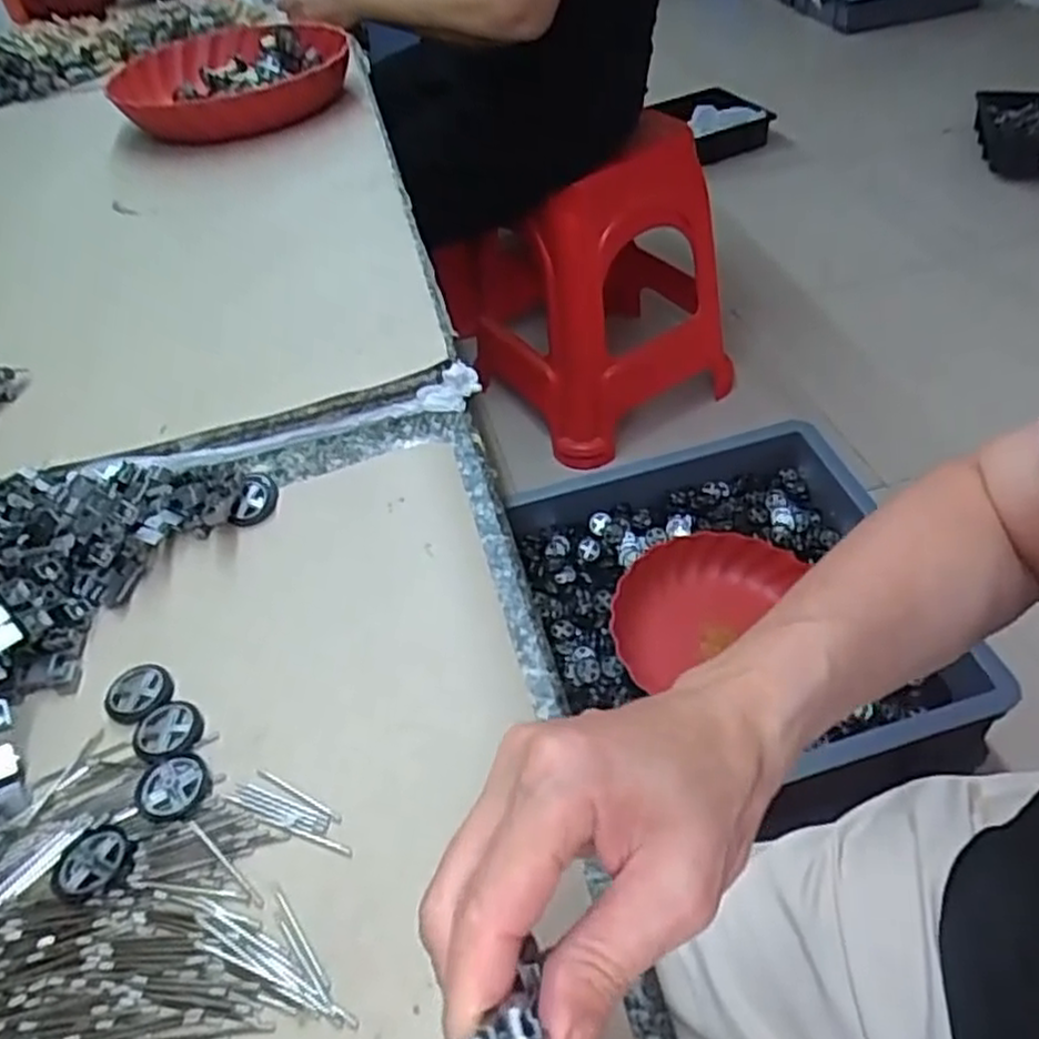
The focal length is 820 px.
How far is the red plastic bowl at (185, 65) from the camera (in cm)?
83.7
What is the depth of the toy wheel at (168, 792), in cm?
33.1
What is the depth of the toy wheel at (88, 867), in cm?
31.0
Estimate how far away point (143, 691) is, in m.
0.37
